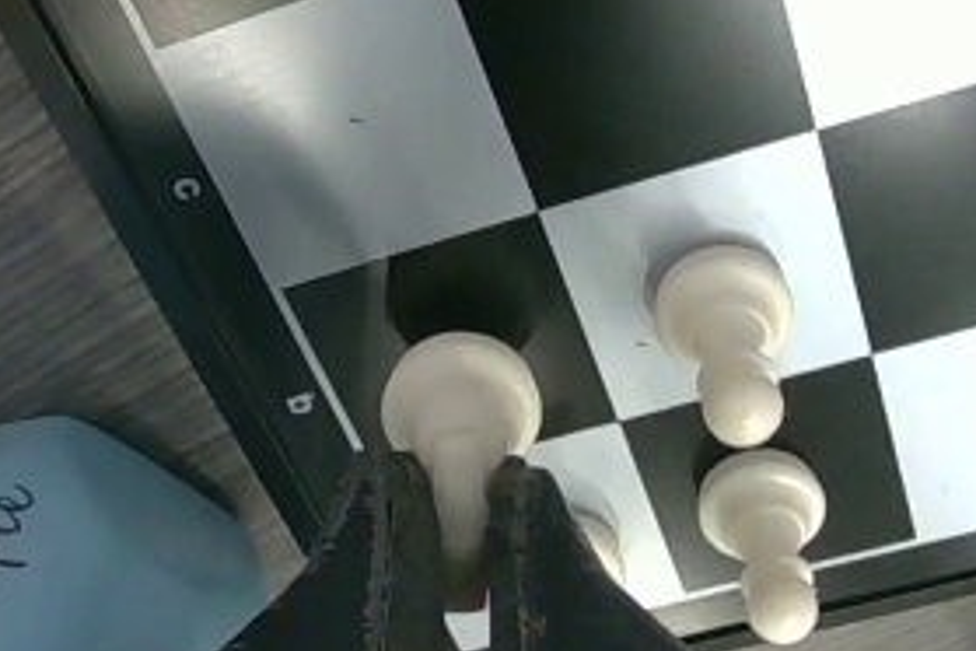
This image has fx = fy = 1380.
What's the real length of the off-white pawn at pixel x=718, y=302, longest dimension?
Approximately 0.02 metres.
